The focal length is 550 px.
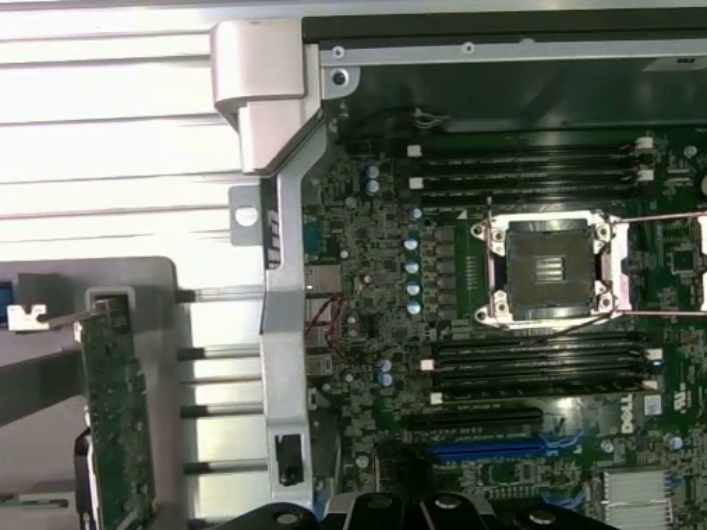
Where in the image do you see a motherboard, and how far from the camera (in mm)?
(393, 299), 358 mm

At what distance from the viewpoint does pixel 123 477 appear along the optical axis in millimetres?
321

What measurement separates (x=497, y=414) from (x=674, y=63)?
225mm

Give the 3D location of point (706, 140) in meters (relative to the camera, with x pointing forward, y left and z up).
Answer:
(0.358, -0.236, 0.084)

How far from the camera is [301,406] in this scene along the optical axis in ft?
0.68

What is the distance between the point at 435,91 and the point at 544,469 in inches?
10.02

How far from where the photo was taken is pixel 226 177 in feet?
1.25

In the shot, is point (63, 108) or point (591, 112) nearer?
point (591, 112)

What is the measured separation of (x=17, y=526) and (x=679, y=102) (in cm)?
50.0

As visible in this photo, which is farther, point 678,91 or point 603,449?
point 603,449

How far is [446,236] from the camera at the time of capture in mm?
357

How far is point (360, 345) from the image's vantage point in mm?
357

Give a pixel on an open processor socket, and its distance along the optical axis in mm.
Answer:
(548, 269), 355 mm

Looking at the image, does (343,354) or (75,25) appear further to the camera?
(75,25)

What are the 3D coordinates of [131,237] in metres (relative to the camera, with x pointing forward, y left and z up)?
(0.383, 0.151, 0.018)

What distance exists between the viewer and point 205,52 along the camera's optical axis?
1.257ft

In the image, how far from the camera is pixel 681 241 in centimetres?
35.7

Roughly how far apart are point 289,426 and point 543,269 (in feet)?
0.71

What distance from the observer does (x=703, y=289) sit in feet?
1.02
